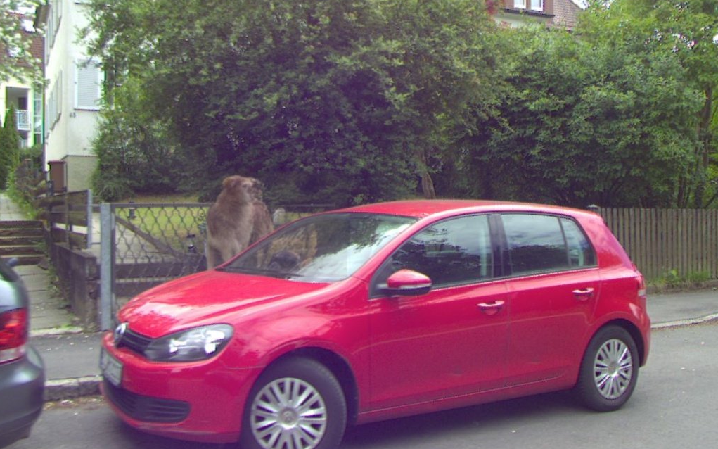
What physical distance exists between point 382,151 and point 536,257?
157 inches

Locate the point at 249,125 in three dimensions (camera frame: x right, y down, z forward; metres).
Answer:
(-1.33, -1.16, 8.35)

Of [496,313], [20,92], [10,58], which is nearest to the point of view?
[496,313]

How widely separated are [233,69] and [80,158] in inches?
498

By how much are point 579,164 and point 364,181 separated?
4.81 m

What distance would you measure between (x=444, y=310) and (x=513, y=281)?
63 centimetres

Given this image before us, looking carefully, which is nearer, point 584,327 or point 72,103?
point 584,327

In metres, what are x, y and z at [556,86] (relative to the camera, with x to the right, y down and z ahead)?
(3.45, -2.33, 12.36)

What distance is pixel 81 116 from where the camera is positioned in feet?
62.7

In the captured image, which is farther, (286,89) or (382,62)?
(382,62)

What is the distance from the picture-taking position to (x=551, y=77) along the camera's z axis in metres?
12.5

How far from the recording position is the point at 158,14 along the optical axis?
7801 mm

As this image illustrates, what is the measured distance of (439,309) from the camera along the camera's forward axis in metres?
4.31

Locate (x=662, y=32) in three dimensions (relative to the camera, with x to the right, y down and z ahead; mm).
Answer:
(5306, -3236, 12410)

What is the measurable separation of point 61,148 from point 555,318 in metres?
17.7

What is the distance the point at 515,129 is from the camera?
12.8 meters

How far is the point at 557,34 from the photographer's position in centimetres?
1250

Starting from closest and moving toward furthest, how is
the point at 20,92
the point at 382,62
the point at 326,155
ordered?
the point at 326,155 < the point at 382,62 < the point at 20,92

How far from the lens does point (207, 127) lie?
9141 mm

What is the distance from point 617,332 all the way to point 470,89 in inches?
212

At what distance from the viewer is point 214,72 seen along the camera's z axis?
8.07 m

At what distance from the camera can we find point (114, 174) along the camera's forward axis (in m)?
16.8

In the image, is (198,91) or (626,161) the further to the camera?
(626,161)
